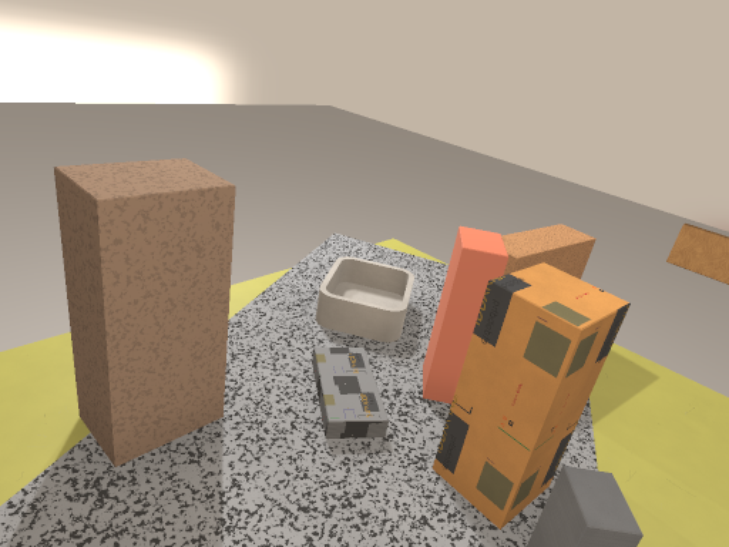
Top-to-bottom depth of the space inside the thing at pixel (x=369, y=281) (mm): 35
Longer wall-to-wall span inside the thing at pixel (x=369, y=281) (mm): 106
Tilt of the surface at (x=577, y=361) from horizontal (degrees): 89
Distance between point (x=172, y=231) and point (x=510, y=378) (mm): 246
